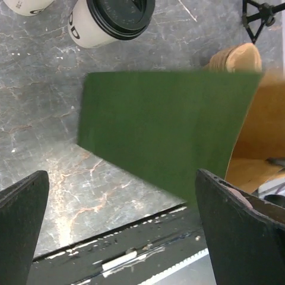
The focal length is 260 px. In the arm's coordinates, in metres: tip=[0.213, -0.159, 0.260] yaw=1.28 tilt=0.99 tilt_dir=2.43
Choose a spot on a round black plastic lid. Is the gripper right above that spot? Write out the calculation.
Round black plastic lid: at (108, 18)
Going straight down, the gripper lands at: (28, 153)
Gap right in the picture ≈ 0.064 m
Gap up in the picture ≈ 0.158 m
Picture right, in the arm's axes = (cos(yaw), sin(yaw)) = (cos(1.28), sin(1.28)) = (0.287, 0.958)
Picture up, in the arm's axes = (-sin(yaw), cos(yaw)) = (-0.958, 0.287)
Move = gap right × picture right + gap up × picture up = 0.064 × (0.287, 0.958) + 0.158 × (-0.958, 0.287) = (-0.133, 0.107) m
Goal = tip + move = (0.213, -0.159) + (-0.133, 0.107) = (0.080, -0.052) m
Distance to move = √((-0.133)² + 0.107²) = 0.171 m
Lined up (within 0.02 m)? 0.171 ≥ 0.02, so no
